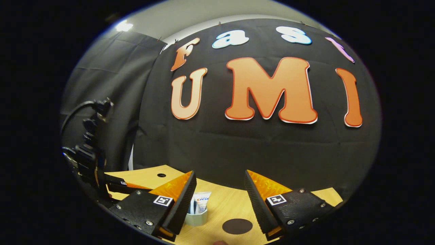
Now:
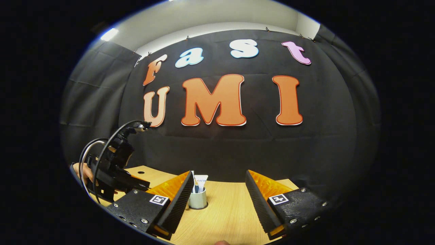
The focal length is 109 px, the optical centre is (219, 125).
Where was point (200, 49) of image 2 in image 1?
[242, 31]
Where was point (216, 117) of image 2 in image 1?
[279, 110]
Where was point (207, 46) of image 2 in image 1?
[248, 29]
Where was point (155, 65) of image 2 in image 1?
[186, 48]
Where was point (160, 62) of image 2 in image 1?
[191, 45]
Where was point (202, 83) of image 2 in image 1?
[255, 64]
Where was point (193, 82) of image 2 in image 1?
[243, 62]
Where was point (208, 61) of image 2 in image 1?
[257, 42]
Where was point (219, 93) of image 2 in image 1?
[282, 78]
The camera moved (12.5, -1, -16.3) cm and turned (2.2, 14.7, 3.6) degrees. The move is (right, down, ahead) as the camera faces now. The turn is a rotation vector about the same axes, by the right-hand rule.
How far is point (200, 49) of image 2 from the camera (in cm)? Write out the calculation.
Same point in image 1: (242, 31)
Lens distortion: too large to triangulate
Estimated depth ≈ 59.7 cm
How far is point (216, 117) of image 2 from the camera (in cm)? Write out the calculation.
Same point in image 1: (279, 110)
Lens distortion: too large to triangulate
Estimated depth ≈ 53.1 cm
